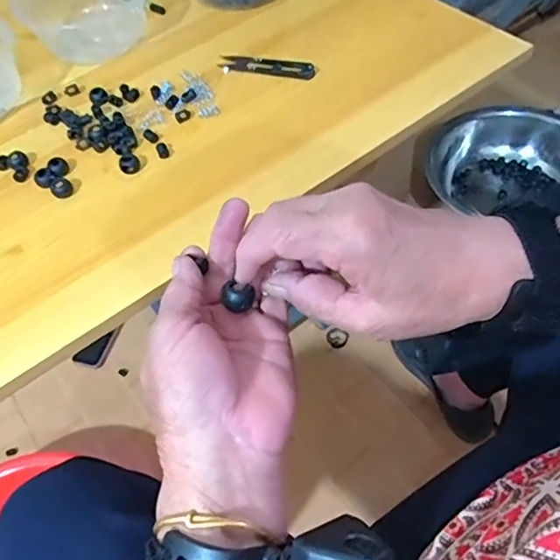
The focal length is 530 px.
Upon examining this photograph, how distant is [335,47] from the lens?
51.8 cm

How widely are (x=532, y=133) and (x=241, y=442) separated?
95.0 centimetres

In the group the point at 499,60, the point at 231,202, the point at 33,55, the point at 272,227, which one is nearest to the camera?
the point at 272,227

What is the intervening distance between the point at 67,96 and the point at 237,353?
1.271 ft

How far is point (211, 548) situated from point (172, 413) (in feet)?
0.17

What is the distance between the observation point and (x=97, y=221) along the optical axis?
440 millimetres

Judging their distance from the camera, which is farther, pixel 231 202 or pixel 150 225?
pixel 150 225

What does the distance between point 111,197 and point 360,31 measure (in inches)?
11.34

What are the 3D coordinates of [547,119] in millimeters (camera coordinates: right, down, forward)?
(480, -288, 959)

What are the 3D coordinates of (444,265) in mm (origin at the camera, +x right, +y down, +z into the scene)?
(68, -6, 223)

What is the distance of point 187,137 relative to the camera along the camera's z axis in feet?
1.57

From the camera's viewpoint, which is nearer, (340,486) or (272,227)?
(272,227)

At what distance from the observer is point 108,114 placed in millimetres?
508

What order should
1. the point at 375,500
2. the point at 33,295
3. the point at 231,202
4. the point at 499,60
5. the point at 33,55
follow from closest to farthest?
the point at 231,202
the point at 33,295
the point at 499,60
the point at 33,55
the point at 375,500

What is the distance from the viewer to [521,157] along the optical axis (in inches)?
39.45

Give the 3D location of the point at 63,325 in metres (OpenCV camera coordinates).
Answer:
(-0.161, 0.034, 0.397)

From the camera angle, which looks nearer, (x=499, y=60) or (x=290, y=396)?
(x=290, y=396)

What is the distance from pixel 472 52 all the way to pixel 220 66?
0.795 feet

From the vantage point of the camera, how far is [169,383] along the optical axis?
223 millimetres

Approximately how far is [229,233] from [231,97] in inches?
10.36

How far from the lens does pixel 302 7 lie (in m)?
0.52

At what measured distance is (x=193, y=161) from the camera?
1.520ft

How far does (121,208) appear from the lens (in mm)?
446
